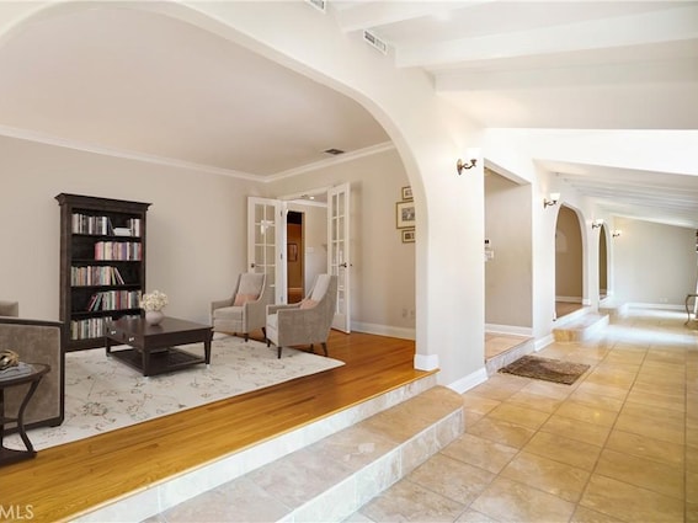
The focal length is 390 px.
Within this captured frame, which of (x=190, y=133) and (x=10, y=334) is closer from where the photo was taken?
(x=10, y=334)

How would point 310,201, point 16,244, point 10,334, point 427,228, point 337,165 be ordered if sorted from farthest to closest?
1. point 310,201
2. point 337,165
3. point 16,244
4. point 427,228
5. point 10,334

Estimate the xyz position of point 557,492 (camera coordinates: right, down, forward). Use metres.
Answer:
(1.23, 1.37, 2.38)

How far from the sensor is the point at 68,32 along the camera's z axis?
2644 mm

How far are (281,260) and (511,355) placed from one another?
3854 mm

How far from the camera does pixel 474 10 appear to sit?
2.62 meters

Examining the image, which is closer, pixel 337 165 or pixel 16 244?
pixel 16 244

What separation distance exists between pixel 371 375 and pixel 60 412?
2.26m

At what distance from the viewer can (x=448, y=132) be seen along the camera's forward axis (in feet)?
12.9

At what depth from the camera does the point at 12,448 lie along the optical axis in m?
2.10

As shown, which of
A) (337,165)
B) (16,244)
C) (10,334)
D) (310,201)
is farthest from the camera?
(310,201)

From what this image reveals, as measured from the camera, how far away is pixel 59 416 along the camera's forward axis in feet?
7.88

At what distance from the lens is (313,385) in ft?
10.6

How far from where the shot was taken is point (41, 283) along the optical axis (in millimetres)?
4706

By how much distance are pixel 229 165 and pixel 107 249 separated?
2.23m

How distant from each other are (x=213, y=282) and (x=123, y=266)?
141 centimetres

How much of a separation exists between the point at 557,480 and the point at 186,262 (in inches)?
212

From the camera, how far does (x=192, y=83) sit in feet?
11.2

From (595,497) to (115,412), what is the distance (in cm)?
307

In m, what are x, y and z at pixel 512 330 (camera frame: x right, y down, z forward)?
(2.45, 1.04, 6.04)

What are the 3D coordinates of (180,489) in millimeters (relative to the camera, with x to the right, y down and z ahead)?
(-818, 1101, 1875)

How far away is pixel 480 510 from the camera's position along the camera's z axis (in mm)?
2195

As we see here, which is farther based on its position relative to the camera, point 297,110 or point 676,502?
point 297,110
